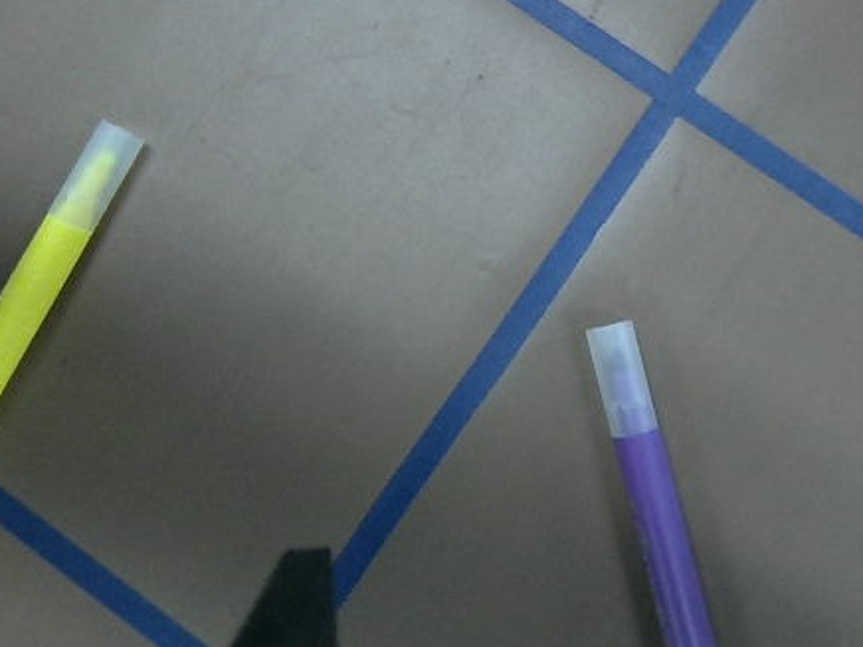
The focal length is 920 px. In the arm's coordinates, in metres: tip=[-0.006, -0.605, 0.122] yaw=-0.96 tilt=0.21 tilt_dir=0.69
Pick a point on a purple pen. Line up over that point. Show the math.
Purple pen: at (614, 347)
Spot straight below the gripper: (593, 446)
Gap right in the image ≈ 0.007 m
Gap up in the image ≈ 0.031 m
Image right, in the arm's axes = (cos(yaw), sin(yaw)) = (cos(-0.96), sin(-0.96)) = (0.574, -0.819)
Image up, in the arm's axes = (-sin(yaw), cos(yaw)) = (0.819, 0.574)
Move = gap right * image right + gap up * image up = 0.007 * (0.574, -0.819) + 0.031 * (0.819, 0.574) = (0.029, 0.012) m
New position = tip + move = (-0.006, -0.605) + (0.029, 0.012) = (0.023, -0.593) m
Length of the move = sqrt(0.029^2 + 0.012^2) = 0.031 m
Lined up before moving (within 0.02 m)? 0.031 >= 0.02, so no
